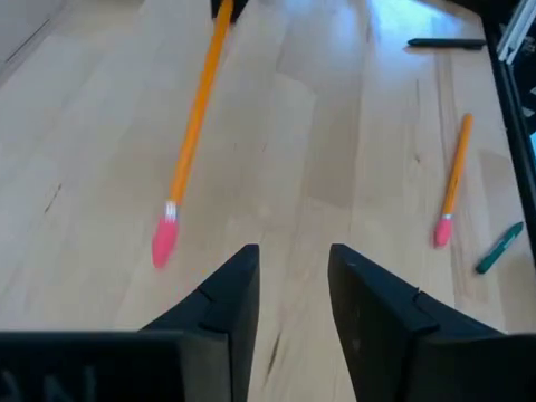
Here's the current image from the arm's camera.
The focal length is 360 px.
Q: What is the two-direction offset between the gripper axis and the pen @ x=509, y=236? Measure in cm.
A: To center the pen @ x=509, y=236 on the tool axis, the gripper moves 21.8 centimeters to the right and 8.4 centimeters down.
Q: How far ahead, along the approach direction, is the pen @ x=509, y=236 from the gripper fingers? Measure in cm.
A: Close to 20.5 centimeters.
